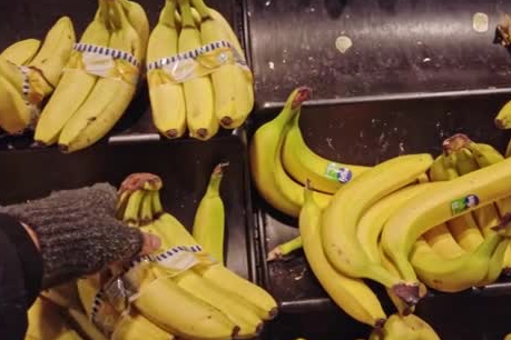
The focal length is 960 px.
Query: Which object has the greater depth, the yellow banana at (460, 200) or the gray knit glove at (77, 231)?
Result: yellow banana
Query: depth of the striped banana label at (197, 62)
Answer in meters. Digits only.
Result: 0.996
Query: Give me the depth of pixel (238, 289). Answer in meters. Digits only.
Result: 0.945
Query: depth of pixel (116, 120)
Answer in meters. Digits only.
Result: 0.991
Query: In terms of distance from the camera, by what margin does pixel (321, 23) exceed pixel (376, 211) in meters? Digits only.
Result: 0.184
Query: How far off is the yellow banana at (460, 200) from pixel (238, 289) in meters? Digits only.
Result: 0.244
